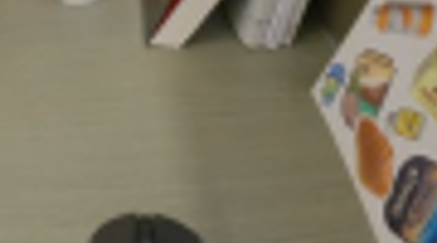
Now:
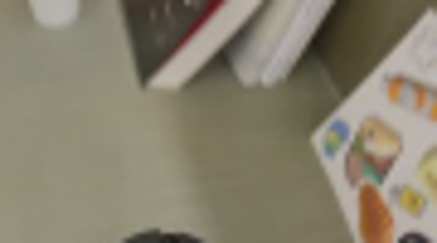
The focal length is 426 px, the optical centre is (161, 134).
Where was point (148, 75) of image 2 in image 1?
[151, 34]
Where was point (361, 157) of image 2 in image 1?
[357, 95]
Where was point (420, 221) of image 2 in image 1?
[419, 142]
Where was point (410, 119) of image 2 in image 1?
[399, 41]
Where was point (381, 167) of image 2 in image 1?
[376, 98]
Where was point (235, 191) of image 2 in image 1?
[222, 130]
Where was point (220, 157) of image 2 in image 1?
[213, 102]
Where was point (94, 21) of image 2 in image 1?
[114, 2]
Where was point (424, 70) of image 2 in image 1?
out of view
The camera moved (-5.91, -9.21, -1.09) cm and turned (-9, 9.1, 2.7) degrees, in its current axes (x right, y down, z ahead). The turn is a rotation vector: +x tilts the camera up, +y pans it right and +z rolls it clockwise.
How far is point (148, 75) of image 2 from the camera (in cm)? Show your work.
Match in image 1: (151, 34)
Lens distortion: small
Without the rotation = (151, 34) rotated by (9, -9.1, -2.7) degrees = (73, -40)
Shift in y = -40 - 75 = -115 px
Pixels from centre = -40 - 134 = -174 px
Depth = (focal length * move down - pixels from centre * move ahead) / shift = (426 * (-9.21) - (-174) * (-1.09)) / (-115) = (-3923.46 - 189.66) / (-115) = -4113.12 / (-115) = 35.8 cm
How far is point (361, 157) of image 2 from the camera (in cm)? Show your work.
Match in image 1: (357, 95)
Lens distortion: too large to triangulate
Estimated depth ~ 28.8 cm
